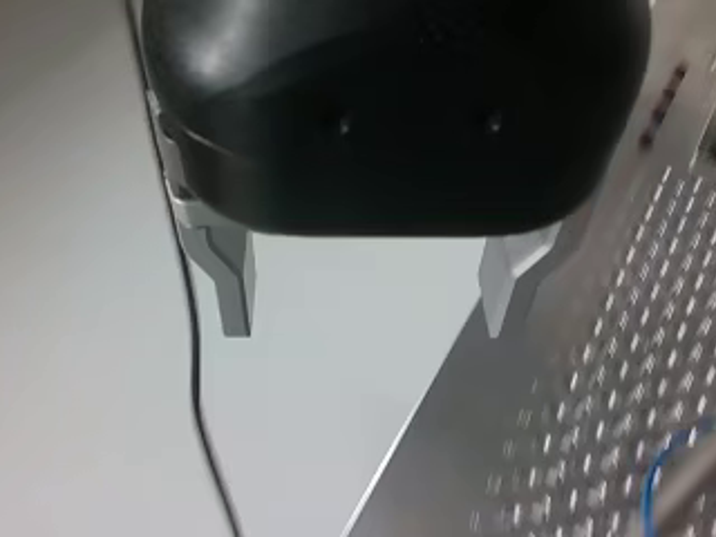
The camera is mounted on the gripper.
The distance between the lens and the point at (585,354) is 38 cm.
The direct distance between the point at (585,354) and the point at (446,390) works out to 8 cm.
Of the pair the point at (162,233) and the point at (667,361), the one farther out is the point at (162,233).
